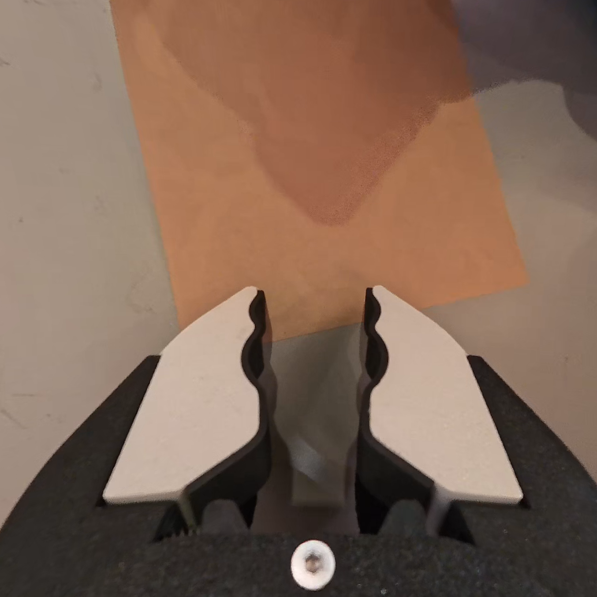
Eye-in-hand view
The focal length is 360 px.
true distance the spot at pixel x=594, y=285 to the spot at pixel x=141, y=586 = 20.1 cm
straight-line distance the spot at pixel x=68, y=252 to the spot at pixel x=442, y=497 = 15.5 cm
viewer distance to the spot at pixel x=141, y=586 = 4.6 cm
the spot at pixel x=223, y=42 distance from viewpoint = 16.6 cm
